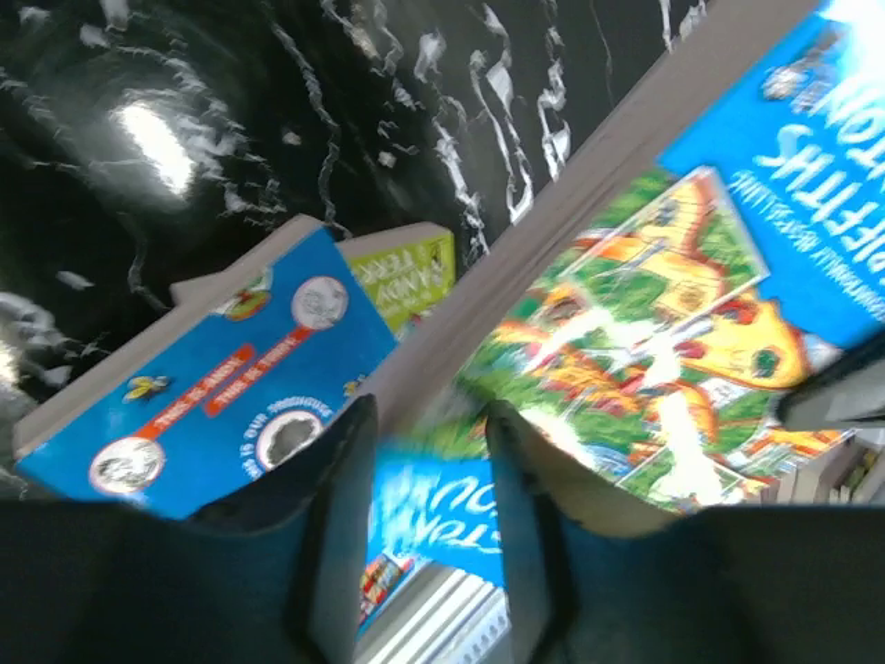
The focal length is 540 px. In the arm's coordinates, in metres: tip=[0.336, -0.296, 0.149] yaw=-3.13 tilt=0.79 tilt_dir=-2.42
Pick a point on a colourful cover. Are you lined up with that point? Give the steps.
Colourful cover: pixel (241, 393)
Going straight down, the gripper lands at: (437, 407)
Offset right in the picture ≈ -0.027 m
Offset up in the picture ≈ -0.027 m (as if seen from straight overhead; perspective puts the point's pixel above the landing spot)
Picture right, in the arm's axes = (cos(yaw), sin(yaw)) = (cos(-3.13), sin(-3.13)) = (-1.000, -0.012)
Picture up, in the arm's axes = (-sin(yaw), cos(yaw)) = (0.012, -1.000)
Move = offset right × picture right + offset up × picture up = -0.027 × (-1.000, -0.012) + (-0.027) × (0.012, -1.000) = (0.027, 0.027) m
Goal = tip + move = (0.336, -0.296) + (0.027, 0.027) = (0.363, -0.269) m
Distance to move = √(0.027² + 0.027²) = 0.038 m
Lined up (within 0.02 m)? 0.038 ≥ 0.02, so no
